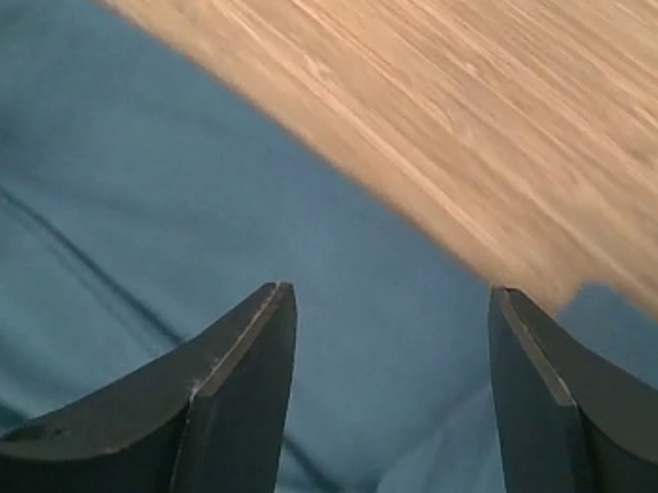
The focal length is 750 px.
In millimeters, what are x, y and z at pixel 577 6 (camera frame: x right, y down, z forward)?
(91, -88, 260)

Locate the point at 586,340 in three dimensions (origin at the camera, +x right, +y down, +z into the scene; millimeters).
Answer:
(83, 30, 232)

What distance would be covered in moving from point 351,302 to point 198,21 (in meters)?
0.14

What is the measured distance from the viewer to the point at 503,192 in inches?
10.08

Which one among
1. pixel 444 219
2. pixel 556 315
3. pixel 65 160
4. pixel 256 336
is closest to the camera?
pixel 256 336

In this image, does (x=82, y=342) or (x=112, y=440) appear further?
(x=82, y=342)

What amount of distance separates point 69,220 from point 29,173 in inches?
1.26

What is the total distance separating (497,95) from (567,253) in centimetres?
6.3

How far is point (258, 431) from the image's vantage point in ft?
0.38

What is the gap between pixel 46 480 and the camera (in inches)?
1.98

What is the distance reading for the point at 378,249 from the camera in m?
0.26

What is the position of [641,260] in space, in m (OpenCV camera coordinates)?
(0.103, 0.005, 0.236)

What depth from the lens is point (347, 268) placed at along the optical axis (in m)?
0.27

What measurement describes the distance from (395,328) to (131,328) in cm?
10.5

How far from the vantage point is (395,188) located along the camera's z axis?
0.884ft

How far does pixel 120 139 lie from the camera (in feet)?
1.02

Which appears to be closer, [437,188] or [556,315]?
[556,315]

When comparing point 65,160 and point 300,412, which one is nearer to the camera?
point 300,412

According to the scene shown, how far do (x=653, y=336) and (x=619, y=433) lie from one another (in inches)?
6.69

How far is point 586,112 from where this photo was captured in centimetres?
25.1

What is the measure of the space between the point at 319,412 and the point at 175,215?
95mm

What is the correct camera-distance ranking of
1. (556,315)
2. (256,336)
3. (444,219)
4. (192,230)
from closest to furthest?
1. (256,336)
2. (556,315)
3. (444,219)
4. (192,230)

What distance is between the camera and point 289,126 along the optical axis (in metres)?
0.29
